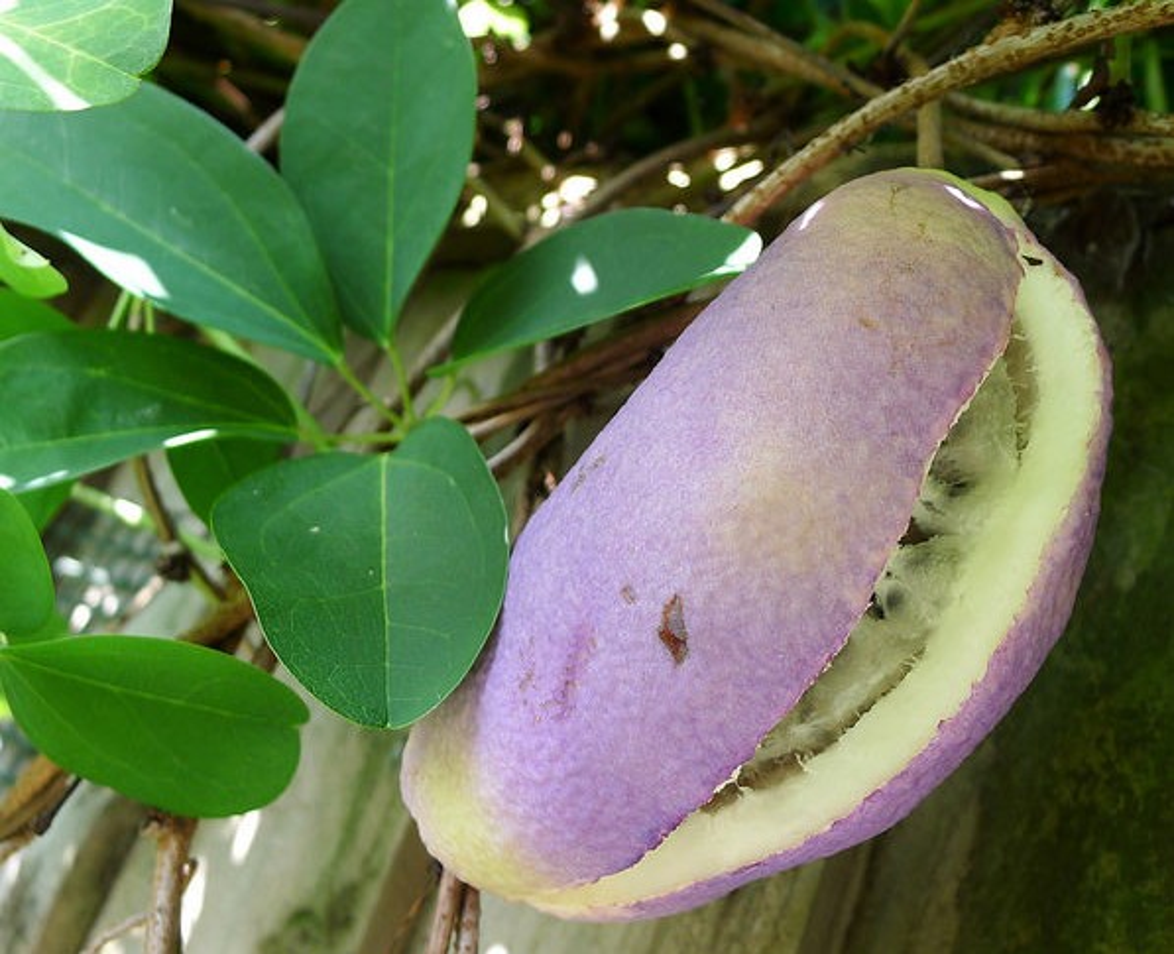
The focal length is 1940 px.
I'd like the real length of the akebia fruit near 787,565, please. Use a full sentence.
At its longest, the akebia fruit near 787,565 measures roughly 98 millimetres.
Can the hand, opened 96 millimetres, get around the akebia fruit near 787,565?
yes
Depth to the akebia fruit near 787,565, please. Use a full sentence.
The picture puts the akebia fruit near 787,565 at a depth of 213 millimetres.
